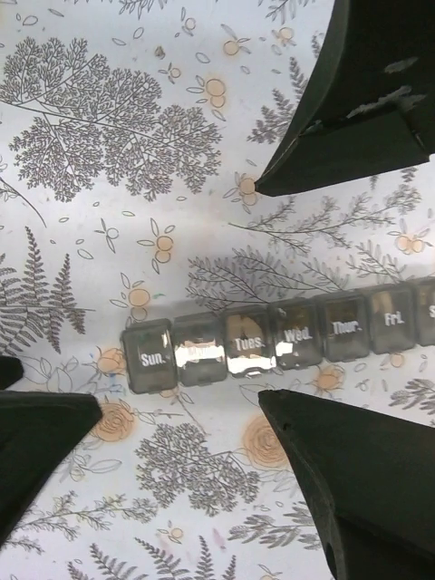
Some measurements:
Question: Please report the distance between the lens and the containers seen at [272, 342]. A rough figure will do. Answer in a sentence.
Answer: That's 20 cm.

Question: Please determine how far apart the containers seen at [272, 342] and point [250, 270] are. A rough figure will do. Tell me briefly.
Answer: ~5 cm

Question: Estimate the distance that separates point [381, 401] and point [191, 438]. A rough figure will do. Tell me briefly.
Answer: About 13 cm, straight-line.

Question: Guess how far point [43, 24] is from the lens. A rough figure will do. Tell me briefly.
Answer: Approximately 20 cm.

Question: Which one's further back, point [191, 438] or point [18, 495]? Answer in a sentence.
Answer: My answer is point [191, 438].

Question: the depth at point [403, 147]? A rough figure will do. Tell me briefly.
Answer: About 10 cm.

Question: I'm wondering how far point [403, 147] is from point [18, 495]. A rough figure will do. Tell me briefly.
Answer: Close to 17 cm.

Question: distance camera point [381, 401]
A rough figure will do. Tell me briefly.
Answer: About 24 cm from the camera.

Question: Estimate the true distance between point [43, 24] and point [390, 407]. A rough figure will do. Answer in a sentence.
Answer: They're about 31 cm apart.

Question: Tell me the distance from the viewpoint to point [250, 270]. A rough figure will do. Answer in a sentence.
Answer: Its depth is about 22 cm.

